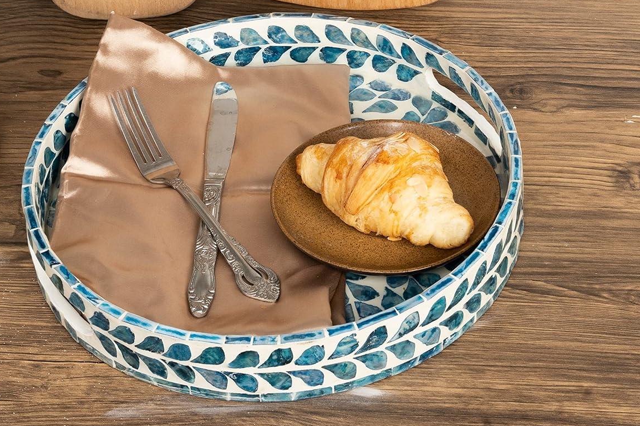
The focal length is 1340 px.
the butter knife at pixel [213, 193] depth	102.8 centimeters
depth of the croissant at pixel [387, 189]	95.4 centimeters
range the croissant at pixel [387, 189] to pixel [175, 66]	24.0 centimeters
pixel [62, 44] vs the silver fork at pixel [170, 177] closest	the silver fork at pixel [170, 177]
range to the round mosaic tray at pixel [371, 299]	96.8 centimeters
